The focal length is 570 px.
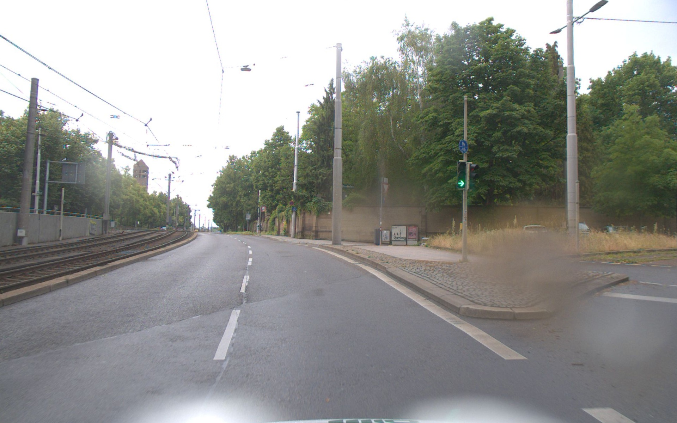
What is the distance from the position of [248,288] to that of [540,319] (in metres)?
5.62

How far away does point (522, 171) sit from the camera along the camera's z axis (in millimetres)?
37844

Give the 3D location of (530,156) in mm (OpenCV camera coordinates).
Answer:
(12561, -3335, 38422)

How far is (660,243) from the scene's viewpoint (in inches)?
935

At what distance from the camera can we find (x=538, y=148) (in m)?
38.9

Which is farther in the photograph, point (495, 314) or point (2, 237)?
point (2, 237)

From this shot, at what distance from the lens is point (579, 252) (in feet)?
63.0

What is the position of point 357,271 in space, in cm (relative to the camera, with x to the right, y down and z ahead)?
(33, 148, 1384)

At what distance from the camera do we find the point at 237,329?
7463 millimetres

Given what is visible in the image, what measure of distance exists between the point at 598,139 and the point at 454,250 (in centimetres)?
3825

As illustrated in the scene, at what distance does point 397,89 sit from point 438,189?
8.20 meters

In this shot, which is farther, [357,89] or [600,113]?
[600,113]

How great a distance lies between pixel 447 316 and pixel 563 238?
14634mm

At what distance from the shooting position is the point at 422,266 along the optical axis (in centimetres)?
1364

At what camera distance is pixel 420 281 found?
1127 cm

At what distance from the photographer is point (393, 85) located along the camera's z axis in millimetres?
42789

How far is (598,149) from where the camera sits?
52.3 metres

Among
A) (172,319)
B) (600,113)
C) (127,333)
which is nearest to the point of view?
(127,333)

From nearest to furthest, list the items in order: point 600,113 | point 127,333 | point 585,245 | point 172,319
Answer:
point 127,333 < point 172,319 < point 585,245 < point 600,113

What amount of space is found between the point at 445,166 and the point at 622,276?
2694 centimetres

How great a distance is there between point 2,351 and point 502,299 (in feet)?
21.7

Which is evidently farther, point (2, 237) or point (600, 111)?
point (600, 111)

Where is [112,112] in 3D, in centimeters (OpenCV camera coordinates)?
(-1139, -448, 2800)
